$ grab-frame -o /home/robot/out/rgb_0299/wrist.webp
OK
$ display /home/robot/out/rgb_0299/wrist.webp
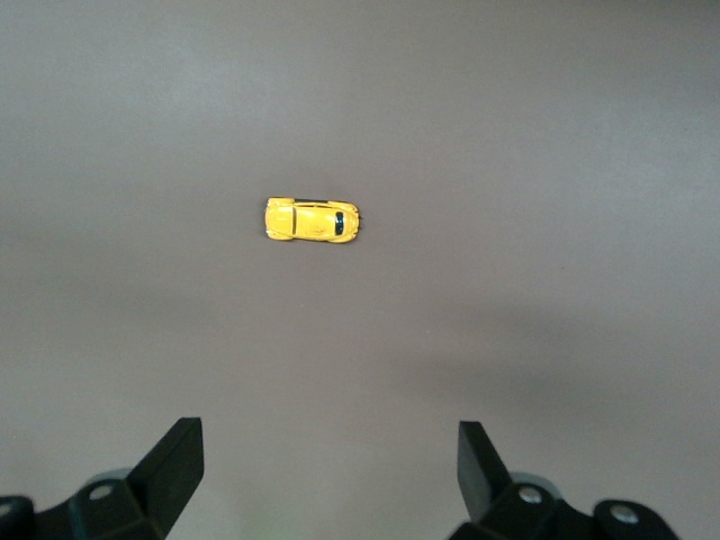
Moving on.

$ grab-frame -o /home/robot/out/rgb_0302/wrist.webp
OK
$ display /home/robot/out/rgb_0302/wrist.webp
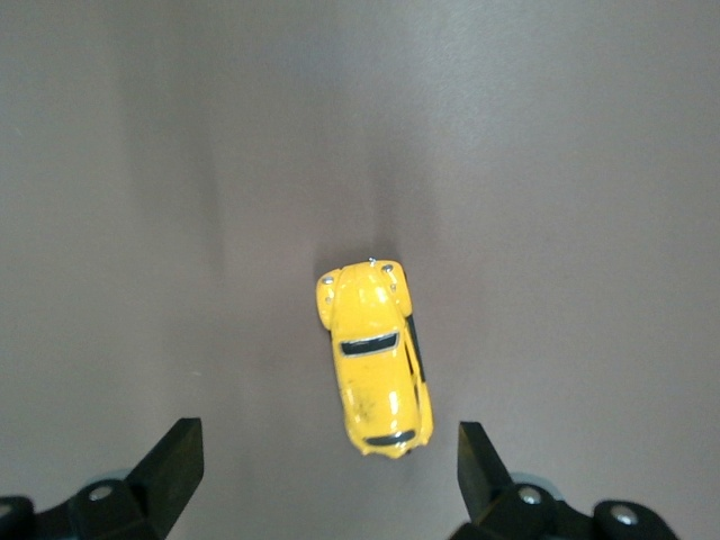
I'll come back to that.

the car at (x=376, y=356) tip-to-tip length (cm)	10.1
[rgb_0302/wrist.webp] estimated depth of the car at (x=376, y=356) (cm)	20.8
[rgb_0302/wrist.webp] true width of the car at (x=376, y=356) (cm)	4.2
